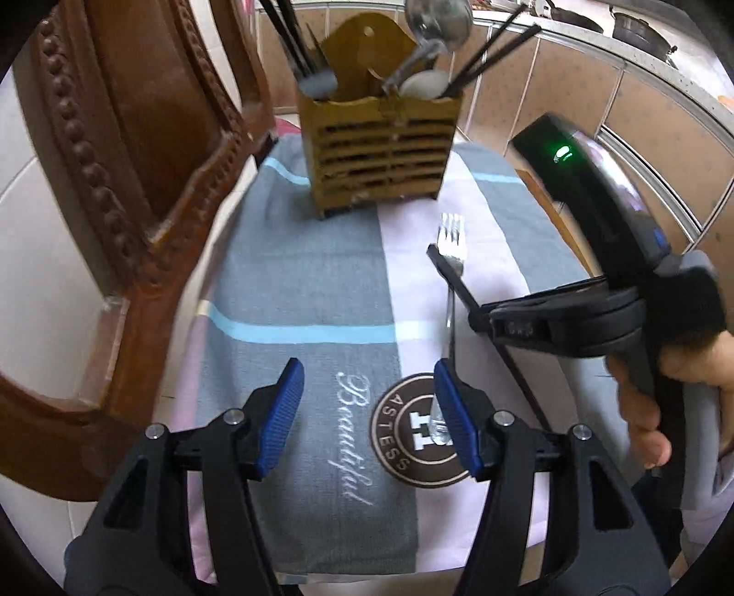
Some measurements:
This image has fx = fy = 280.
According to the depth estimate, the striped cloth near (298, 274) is 9.6 inches from the camera.
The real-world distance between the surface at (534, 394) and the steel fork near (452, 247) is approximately 6.1 inches.
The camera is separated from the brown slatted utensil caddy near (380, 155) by 9.5 inches.
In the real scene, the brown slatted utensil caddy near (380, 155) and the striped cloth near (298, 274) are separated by 5.3 inches, point to point.
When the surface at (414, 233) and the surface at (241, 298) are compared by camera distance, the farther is the surface at (414, 233).
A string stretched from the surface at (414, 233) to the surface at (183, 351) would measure 9.2 inches.
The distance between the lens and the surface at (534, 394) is 6.9 inches.
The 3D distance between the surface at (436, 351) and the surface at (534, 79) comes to 43.2 inches.
